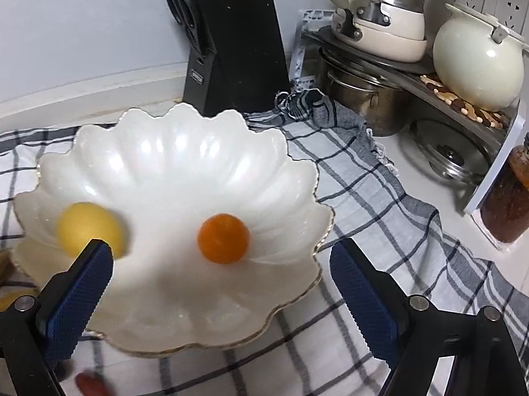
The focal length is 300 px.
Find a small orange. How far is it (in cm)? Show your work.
Pixel: (223, 238)
Opposite edges: (198, 232), (248, 246)
Apparent span = √((248 - 198)² + (246 - 232)²) = 52 px
Real span ≈ 4.6 cm
Depth = focal length · real span / apparent span = 300 · 4.6 / 52 = 26.5 cm
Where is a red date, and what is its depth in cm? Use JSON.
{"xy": [91, 388], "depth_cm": 15.3}
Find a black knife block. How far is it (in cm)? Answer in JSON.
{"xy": [230, 45], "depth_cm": 38.1}
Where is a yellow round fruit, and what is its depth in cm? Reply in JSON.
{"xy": [89, 229], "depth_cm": 22.5}
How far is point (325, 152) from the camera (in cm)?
40.6
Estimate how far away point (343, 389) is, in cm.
16.9
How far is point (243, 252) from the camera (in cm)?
25.1
